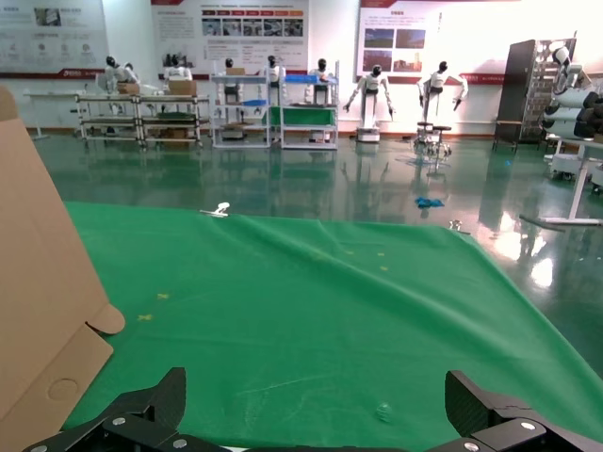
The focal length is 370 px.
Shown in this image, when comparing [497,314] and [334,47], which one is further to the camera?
[334,47]

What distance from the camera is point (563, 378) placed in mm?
417

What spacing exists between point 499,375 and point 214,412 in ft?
1.06

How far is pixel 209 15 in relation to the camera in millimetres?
5801

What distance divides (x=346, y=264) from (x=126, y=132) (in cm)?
612.6

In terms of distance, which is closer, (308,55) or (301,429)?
(301,429)

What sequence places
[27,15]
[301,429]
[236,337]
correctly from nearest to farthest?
[301,429]
[236,337]
[27,15]

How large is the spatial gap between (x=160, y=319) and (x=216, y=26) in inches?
252.96

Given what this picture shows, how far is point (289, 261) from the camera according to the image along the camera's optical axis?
0.70m

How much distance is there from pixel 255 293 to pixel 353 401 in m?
0.25

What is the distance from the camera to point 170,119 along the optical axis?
18.635 ft

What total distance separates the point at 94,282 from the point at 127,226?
1.327 ft

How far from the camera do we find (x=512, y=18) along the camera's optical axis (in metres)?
5.46

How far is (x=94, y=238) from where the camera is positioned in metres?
0.75

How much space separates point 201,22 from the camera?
5830 millimetres

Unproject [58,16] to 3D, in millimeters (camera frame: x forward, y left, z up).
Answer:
(5546, 3717, 3222)

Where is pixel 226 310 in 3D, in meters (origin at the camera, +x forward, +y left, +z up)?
(0.534, 0.111, -0.119)

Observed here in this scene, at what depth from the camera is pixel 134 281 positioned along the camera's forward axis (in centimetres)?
59.5

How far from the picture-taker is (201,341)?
0.46 m

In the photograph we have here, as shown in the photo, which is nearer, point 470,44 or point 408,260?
point 408,260

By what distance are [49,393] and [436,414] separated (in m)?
0.38

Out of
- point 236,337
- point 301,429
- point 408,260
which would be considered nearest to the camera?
point 301,429

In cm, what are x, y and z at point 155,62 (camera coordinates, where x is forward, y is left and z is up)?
(591.2, 238.2, 267.7)
